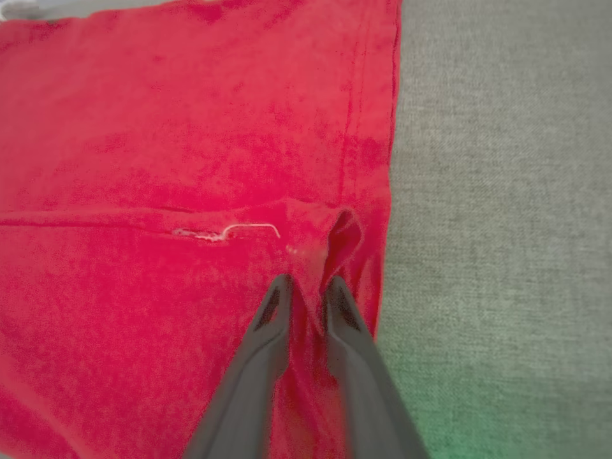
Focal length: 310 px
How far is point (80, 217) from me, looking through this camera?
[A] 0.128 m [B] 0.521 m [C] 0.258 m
[A] 0.128 m
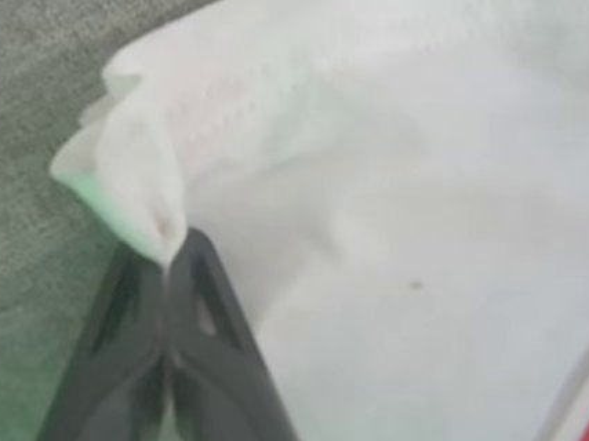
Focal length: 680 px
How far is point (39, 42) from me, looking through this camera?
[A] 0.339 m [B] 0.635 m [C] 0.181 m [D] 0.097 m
[D] 0.097 m
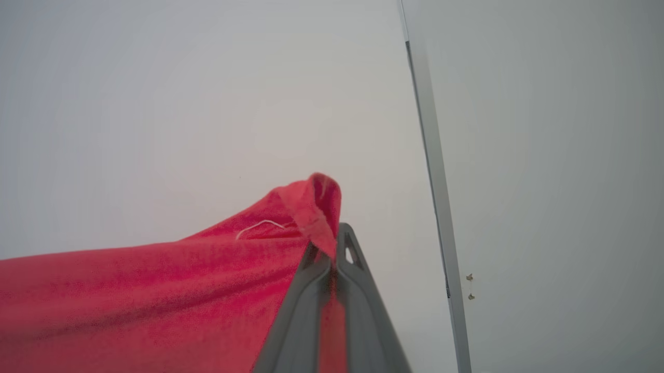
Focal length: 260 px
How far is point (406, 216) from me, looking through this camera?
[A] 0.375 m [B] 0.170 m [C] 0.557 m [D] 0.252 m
[A] 0.375 m
